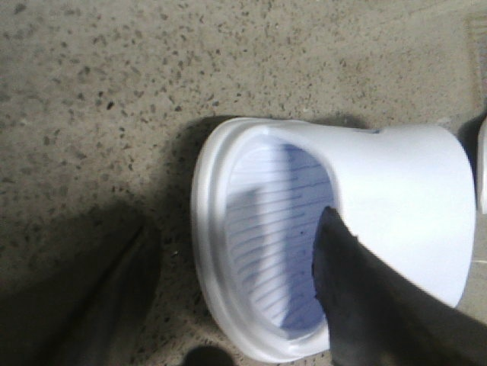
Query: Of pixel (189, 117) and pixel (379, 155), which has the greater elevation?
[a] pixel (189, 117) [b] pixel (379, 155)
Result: b
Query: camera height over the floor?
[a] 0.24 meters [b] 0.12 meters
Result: b
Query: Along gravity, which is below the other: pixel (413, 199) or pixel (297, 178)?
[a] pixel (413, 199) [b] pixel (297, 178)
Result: b
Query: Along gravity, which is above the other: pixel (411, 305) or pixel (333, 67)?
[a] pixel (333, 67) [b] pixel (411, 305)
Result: b
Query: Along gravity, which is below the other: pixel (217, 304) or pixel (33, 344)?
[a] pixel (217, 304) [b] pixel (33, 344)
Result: a
